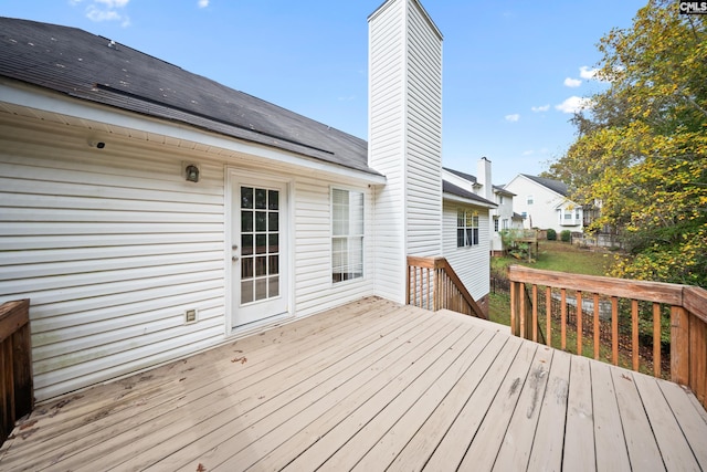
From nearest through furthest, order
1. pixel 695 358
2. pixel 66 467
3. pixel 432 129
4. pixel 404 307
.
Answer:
pixel 66 467, pixel 695 358, pixel 404 307, pixel 432 129

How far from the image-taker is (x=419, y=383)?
2.06 meters

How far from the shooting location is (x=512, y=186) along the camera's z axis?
2570cm

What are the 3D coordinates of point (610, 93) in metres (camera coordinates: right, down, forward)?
(6.38, -3.54, 5.95)

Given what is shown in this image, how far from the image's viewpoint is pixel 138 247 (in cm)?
235

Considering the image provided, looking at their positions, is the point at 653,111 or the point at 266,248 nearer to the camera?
the point at 266,248

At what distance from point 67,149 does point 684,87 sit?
9.67m

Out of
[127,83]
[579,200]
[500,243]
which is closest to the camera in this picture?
[127,83]

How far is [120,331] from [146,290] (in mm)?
397

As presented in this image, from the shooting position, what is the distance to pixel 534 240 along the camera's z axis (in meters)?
14.9

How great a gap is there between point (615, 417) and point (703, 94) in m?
7.38

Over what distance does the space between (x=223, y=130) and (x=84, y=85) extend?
3.28 feet

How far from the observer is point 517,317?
2.93 m

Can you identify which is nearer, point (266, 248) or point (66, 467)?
point (66, 467)

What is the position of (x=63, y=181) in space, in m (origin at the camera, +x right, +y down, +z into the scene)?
(-2.42, -0.45, 2.00)

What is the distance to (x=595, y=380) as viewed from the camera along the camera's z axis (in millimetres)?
2033

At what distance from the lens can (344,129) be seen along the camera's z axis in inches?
301

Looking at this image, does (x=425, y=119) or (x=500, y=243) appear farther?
(x=500, y=243)

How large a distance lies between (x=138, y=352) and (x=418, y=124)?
5123 mm

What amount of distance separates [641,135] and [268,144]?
795 cm

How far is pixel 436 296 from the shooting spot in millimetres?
3895

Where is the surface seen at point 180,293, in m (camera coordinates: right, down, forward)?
(-1.85, 0.62, 2.57)

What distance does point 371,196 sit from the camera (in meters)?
4.67
